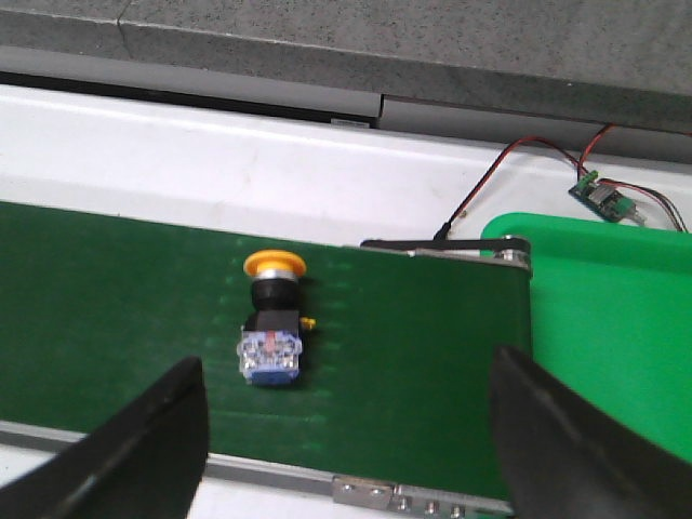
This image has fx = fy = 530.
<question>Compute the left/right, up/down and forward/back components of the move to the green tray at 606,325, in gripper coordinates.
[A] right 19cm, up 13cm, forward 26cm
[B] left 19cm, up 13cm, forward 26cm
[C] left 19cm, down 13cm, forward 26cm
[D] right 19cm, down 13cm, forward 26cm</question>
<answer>[D] right 19cm, down 13cm, forward 26cm</answer>
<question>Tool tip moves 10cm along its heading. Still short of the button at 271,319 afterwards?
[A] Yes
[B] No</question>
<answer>[A] Yes</answer>
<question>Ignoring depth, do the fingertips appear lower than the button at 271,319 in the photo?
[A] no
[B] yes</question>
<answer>[B] yes</answer>
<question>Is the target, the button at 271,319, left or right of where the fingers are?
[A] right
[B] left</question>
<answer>[B] left</answer>
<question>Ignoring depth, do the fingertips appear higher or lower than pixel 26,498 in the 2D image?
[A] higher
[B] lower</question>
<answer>[A] higher</answer>
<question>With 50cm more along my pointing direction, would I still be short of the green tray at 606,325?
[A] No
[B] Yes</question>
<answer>[A] No</answer>
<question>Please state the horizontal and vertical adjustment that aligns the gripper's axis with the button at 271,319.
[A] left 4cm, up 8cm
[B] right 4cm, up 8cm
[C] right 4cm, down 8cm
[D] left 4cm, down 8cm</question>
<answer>[D] left 4cm, down 8cm</answer>
